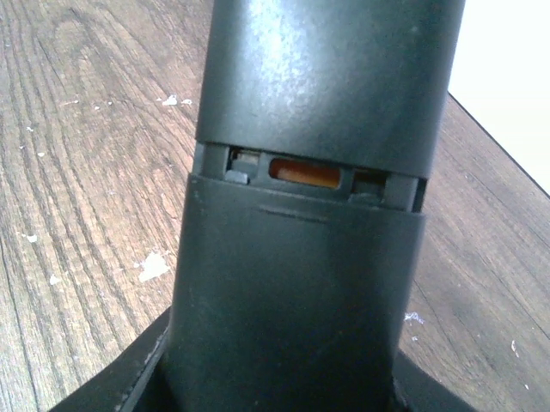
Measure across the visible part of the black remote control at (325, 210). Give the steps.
Physical size ≈ 4.3 cm
Edges: (186, 188), (423, 226)
Size in the image = √((423 − 186)² + (226 − 188)²) = 240 px
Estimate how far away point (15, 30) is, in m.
0.300
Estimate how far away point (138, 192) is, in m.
0.252
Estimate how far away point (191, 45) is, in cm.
36.0
